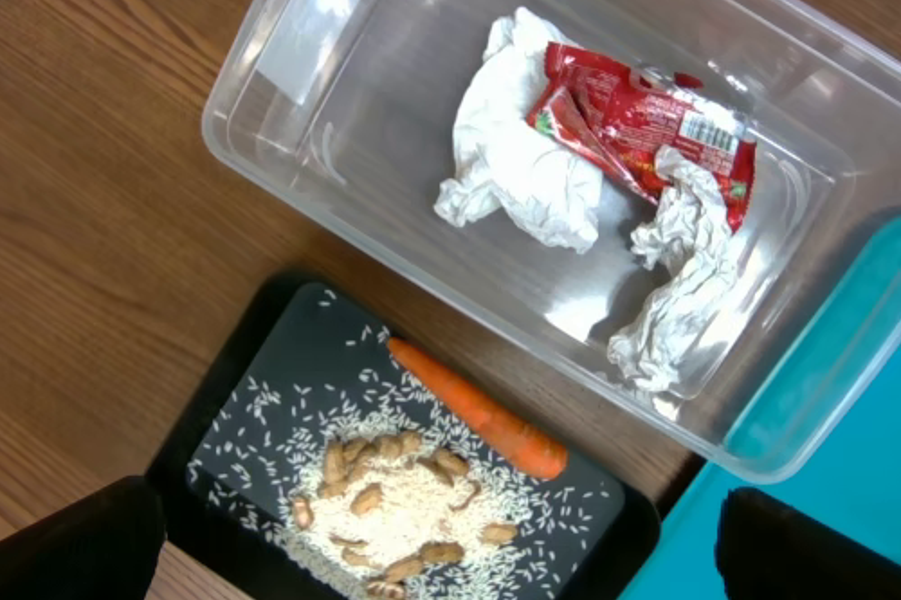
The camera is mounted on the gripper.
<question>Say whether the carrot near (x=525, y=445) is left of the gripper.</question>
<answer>nope</answer>
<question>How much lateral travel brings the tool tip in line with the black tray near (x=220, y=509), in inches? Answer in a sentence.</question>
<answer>Taken left-right from the claw, the black tray near (x=220, y=509) is located 5.7 inches left.</answer>
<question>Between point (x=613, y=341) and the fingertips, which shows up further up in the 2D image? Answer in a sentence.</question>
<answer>Point (x=613, y=341) is further up in the 2D image.</answer>
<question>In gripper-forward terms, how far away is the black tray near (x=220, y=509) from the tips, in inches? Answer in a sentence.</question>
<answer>Depth-wise, along the approach, the black tray near (x=220, y=509) lies in front of the fingers by 8.4 inches.</answer>
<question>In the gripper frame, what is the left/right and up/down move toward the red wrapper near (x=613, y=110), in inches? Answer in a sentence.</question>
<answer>The in-plane displacement from the gripper axis to the red wrapper near (x=613, y=110) amounts to 3.6 inches right and 1.1 inches up.</answer>
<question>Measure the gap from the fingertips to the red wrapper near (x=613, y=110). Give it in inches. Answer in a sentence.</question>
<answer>The distance separating the red wrapper near (x=613, y=110) from the fingertips is 10.6 inches.</answer>
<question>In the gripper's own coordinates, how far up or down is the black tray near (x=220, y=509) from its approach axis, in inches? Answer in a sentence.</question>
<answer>The TCP, moving up or down in the gripper's own frame to center on the black tray near (x=220, y=509), needs to go 8.6 inches down.</answer>
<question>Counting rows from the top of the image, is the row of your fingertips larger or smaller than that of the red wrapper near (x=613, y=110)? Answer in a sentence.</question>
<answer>The row number is larger for the fingertips.</answer>
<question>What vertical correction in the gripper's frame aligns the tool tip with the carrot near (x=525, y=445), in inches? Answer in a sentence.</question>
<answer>The gripper's vertical error to the carrot near (x=525, y=445), expressed in its own frame, is 6.1 inches down.</answer>
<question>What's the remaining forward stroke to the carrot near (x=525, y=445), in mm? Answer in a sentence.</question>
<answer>The approach depth from the fingertips to the carrot near (x=525, y=445) is about 201 millimeters.</answer>
